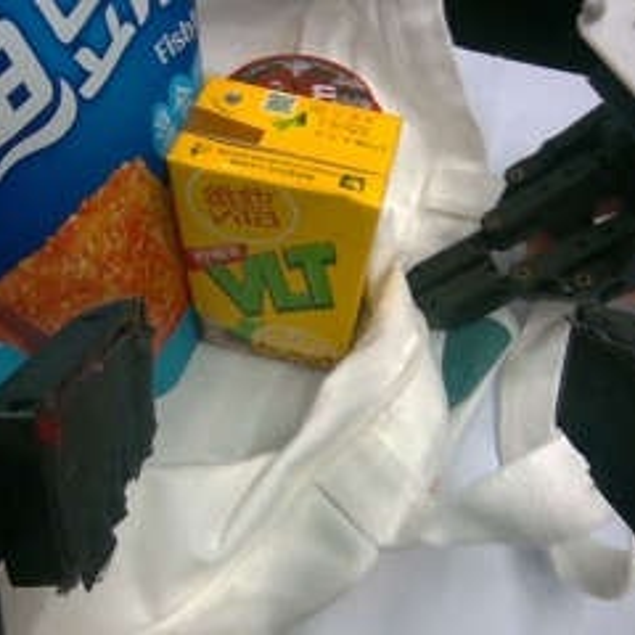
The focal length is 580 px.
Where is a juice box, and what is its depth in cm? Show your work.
Pixel: (279, 157)
Endpoints: (177, 200), (373, 245)
Apparent size = √((373 − 177)² + (245 − 200)²) = 201 px
Real size ≈ 6.1 cm
Depth = focal length × real size / apparent size = 580 × 6.1 / 201 = 17.6 cm
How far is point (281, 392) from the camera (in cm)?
24.3
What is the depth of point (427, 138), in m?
0.28
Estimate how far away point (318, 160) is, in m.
0.16
